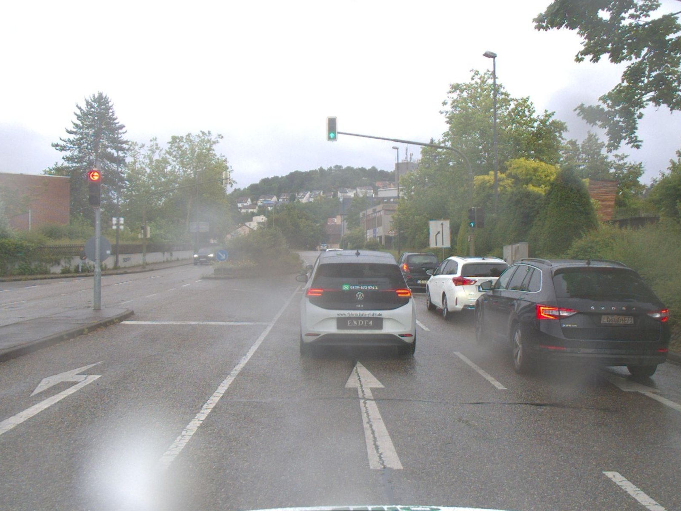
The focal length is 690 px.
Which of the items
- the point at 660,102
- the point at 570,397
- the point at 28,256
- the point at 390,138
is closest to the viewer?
the point at 570,397

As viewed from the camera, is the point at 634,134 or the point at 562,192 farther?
the point at 562,192

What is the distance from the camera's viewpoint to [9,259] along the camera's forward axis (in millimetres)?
41049

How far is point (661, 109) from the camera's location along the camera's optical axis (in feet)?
49.0

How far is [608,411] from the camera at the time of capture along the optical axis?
7900mm

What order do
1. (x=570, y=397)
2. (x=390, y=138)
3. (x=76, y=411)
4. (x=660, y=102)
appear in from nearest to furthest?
(x=76, y=411), (x=570, y=397), (x=660, y=102), (x=390, y=138)

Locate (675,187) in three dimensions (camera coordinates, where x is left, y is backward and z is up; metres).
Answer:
(-11.36, -23.14, 2.20)

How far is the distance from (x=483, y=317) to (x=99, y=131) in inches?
2996

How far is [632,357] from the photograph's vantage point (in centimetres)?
805

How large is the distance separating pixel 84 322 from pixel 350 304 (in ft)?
21.3

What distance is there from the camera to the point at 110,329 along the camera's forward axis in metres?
13.6

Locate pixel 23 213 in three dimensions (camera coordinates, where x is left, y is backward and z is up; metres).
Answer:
(35.10, -76.53, 4.44)

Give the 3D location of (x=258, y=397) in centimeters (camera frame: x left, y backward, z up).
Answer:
(88, -739, -146)

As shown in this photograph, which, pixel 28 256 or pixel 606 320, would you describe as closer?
pixel 606 320

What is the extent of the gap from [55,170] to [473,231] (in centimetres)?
6281

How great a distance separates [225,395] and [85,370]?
8.48 ft

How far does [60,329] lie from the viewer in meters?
12.4

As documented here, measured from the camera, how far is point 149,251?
5936 centimetres

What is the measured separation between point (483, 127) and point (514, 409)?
154 feet

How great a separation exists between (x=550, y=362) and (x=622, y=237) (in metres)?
11.2

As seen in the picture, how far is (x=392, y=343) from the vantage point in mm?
9777

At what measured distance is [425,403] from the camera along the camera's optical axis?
9536mm
